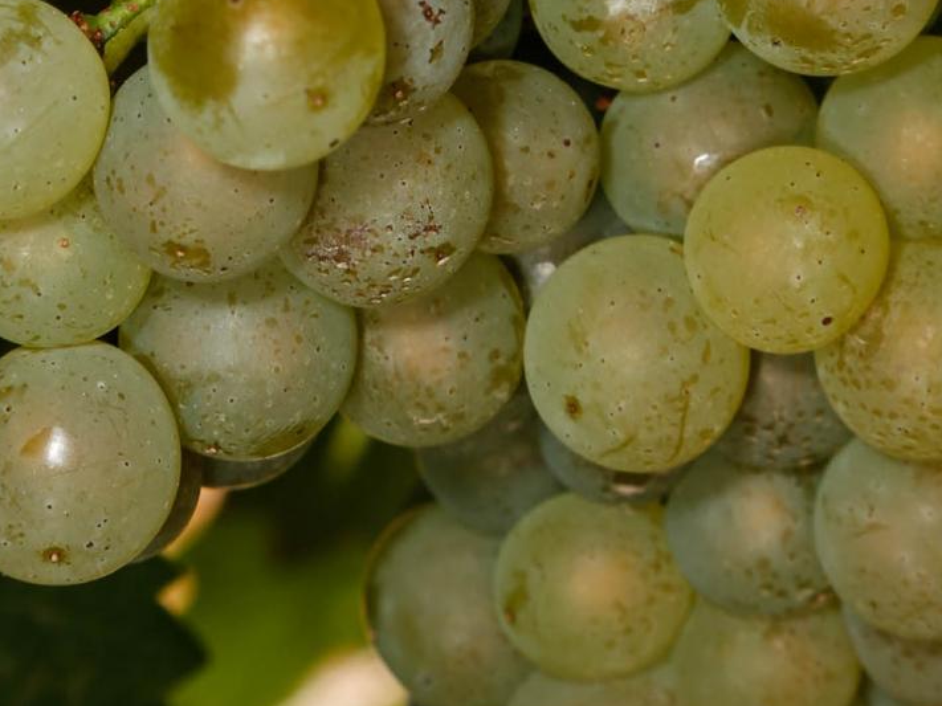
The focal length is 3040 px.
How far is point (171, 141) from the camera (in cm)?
17.7
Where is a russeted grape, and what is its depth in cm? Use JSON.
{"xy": [266, 49], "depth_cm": 16.9}
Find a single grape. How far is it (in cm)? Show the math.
Location: (64, 464)
Edge pixels: (4, 571), (122, 354)
Size in pixels = √((122 - 4)² + (571 - 354)²) = 247 px
Actual size ≈ 1.5 cm
Depth = focal length · actual size / size in pixels = 3040 · 1.5 / 247 = 18.5 cm
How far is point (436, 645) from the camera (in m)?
0.223
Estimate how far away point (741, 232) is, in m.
0.186
